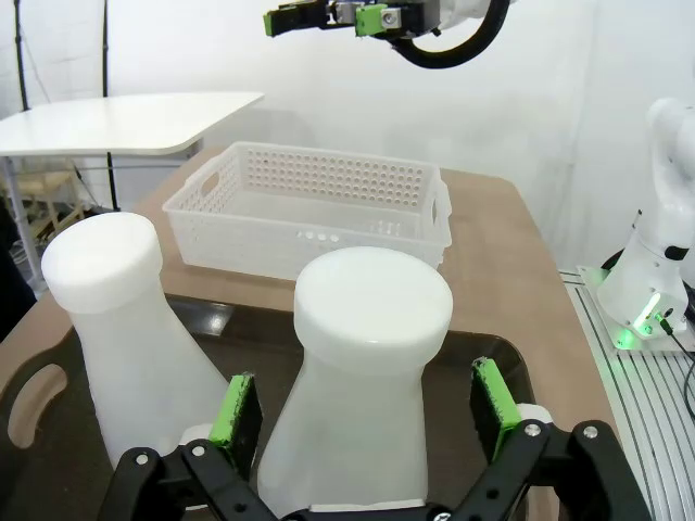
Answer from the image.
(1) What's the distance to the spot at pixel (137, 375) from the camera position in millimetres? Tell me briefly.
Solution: About 144 millimetres from the camera.
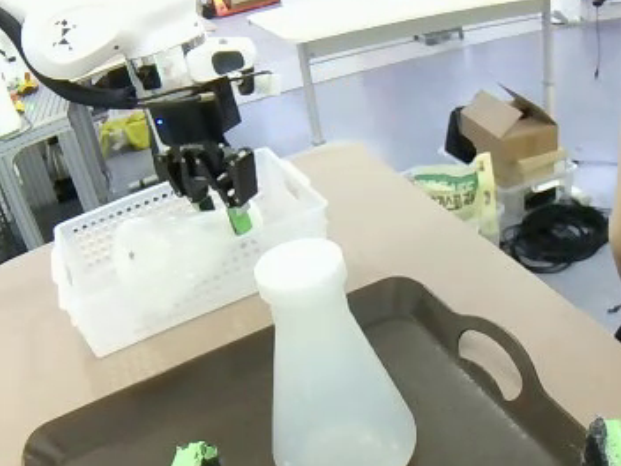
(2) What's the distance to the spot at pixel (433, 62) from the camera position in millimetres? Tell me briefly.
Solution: About 4318 millimetres from the camera.
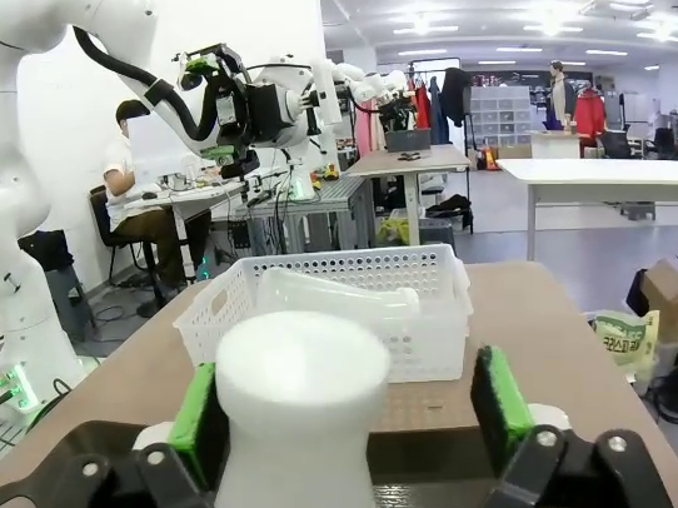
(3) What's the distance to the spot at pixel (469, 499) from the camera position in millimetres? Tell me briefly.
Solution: About 264 millimetres from the camera.
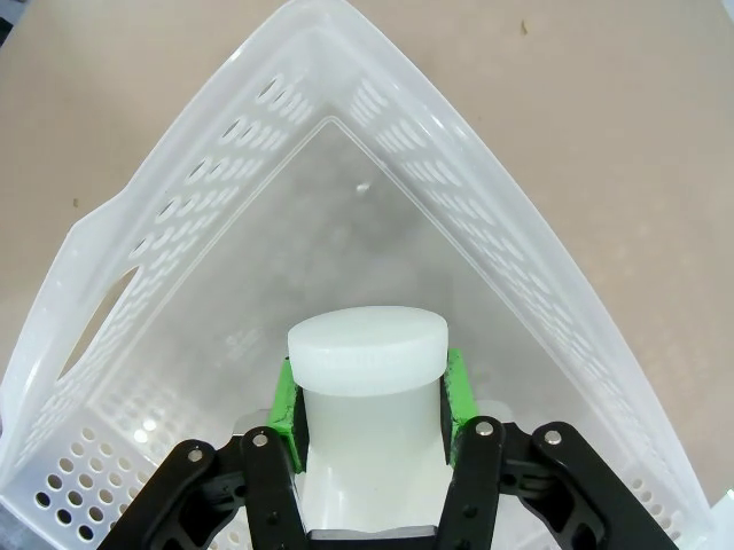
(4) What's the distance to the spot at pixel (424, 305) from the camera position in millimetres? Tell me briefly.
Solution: About 167 millimetres from the camera.
